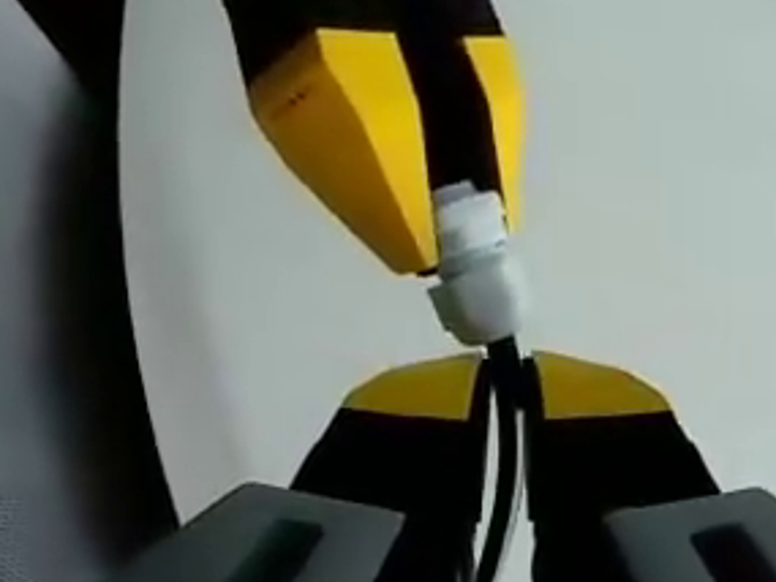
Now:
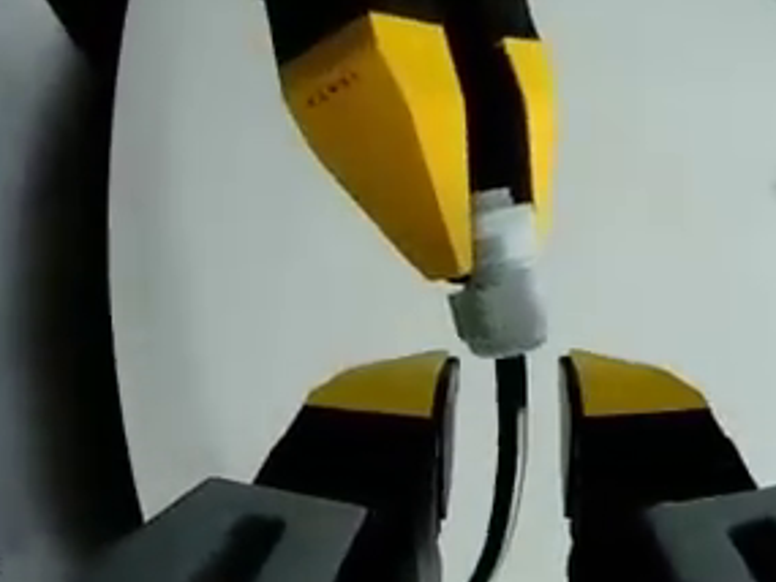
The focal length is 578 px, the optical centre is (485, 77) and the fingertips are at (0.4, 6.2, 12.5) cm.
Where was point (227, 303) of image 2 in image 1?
[247, 305]
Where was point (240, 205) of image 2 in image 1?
[249, 210]
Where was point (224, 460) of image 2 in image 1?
[259, 462]
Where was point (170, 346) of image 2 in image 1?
[194, 353]
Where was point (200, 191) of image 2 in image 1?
[208, 201]
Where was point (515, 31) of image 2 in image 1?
[476, 28]
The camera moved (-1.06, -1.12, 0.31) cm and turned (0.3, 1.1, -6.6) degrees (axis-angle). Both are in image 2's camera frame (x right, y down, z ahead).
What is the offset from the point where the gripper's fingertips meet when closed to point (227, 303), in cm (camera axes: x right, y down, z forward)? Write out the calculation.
Same point in image 1: (247, 305)
Lens distortion: too large to triangulate
Depth ~ 25.1 cm
Right of the camera ~ -12.9 cm
Down from the camera ~ 11.2 cm
From the fingertips = (right, down, depth) - fingertips = (-12.9, 11.2, 25.1) - (0.4, 6.2, 12.5) = (-13.3, 5.0, 12.6) cm
Would closing now pinch that exact spot? no
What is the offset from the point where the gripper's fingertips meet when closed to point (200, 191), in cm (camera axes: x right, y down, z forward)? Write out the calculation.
Same point in image 1: (208, 201)
Lens distortion: too large to triangulate
Depth ~ 28.0 cm
Right of the camera ~ -15.4 cm
Down from the camera ~ 6.1 cm
From the fingertips = (right, down, depth) - fingertips = (-15.4, 6.1, 28.0) - (0.4, 6.2, 12.5) = (-15.8, -0.1, 15.5) cm
Would closing now pinch that exact spot? no
